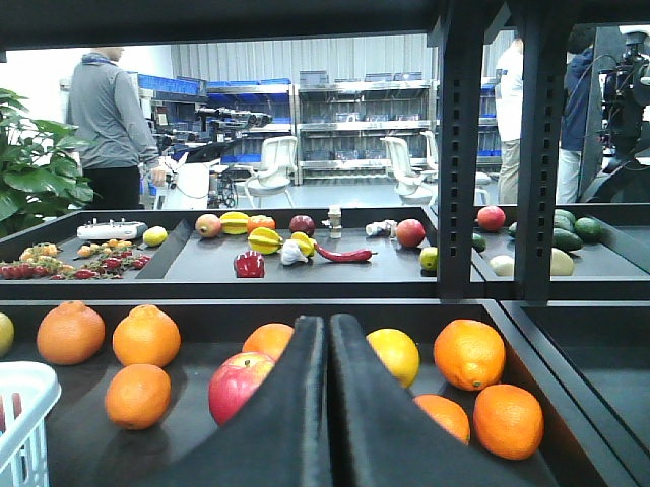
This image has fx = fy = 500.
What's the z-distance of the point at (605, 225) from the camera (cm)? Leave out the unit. 133.5
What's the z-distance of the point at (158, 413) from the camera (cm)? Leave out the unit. 61.0
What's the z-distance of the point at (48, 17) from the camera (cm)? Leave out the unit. 107.0
